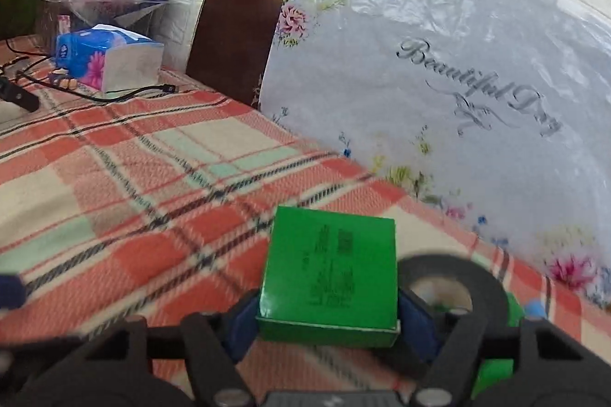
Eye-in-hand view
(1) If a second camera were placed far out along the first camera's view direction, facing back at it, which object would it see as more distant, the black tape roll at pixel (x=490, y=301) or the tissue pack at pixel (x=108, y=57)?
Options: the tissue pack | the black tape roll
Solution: the black tape roll
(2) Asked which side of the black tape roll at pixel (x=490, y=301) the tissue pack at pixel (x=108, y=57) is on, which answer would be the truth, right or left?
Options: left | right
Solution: left
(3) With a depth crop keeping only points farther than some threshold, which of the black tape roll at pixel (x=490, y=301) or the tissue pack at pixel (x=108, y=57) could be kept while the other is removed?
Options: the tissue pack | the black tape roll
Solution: the tissue pack
